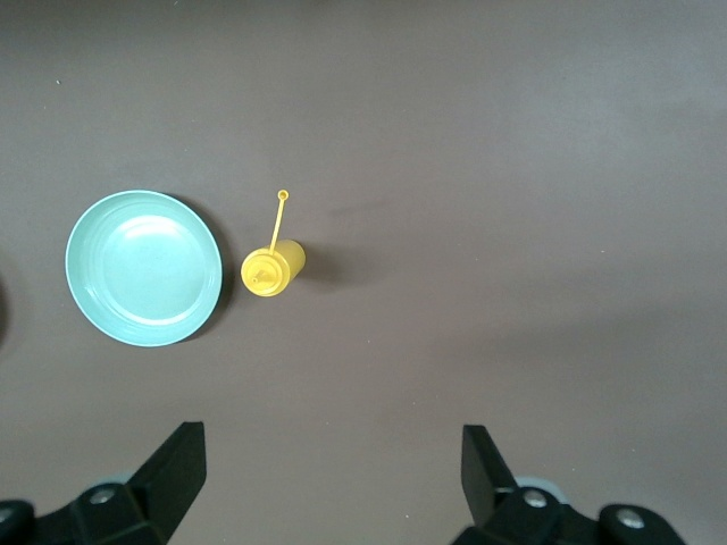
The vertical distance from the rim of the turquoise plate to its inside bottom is 18 mm.
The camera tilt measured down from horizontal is 82 degrees.
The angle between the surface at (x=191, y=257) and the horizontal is 4 degrees.
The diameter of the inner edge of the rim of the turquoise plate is 185 mm.
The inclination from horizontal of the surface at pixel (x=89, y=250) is 25 degrees.
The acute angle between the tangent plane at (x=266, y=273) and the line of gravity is 86 degrees.
